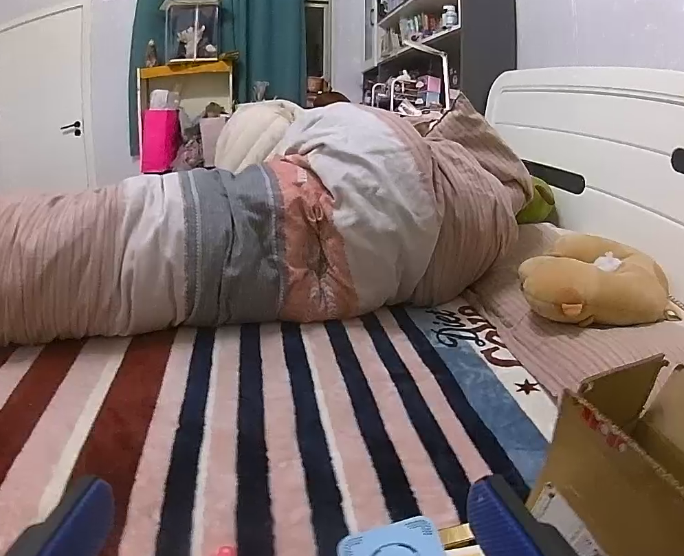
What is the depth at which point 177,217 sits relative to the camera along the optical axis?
1.919ft

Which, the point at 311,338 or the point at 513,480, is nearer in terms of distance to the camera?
the point at 513,480

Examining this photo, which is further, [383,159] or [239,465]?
[383,159]

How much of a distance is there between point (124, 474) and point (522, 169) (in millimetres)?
838

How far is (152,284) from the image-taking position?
564mm

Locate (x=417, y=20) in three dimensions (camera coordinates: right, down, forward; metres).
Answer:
(0.440, -1.408, 1.950)

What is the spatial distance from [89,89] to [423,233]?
2.955 m

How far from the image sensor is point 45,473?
317 millimetres

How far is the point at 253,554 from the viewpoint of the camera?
28.1cm

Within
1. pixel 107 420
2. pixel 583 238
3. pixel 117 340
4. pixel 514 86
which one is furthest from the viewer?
pixel 514 86

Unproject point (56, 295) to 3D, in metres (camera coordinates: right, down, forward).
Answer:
(-0.407, 0.010, 0.508)

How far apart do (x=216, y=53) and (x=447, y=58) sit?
1.544 metres

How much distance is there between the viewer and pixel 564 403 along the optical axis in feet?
0.812

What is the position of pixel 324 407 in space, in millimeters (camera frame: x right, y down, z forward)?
(-20, 155, 488)

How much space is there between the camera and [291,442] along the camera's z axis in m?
0.422

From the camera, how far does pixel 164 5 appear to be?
2184 millimetres

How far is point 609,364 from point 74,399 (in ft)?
2.293

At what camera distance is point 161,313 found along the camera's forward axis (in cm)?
59.1

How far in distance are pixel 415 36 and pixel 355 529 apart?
7.223ft

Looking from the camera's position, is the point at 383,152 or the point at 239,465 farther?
the point at 383,152

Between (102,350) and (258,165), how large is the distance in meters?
0.403

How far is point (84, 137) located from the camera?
2.569m

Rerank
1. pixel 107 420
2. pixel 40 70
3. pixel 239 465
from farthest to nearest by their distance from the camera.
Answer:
1. pixel 40 70
2. pixel 107 420
3. pixel 239 465
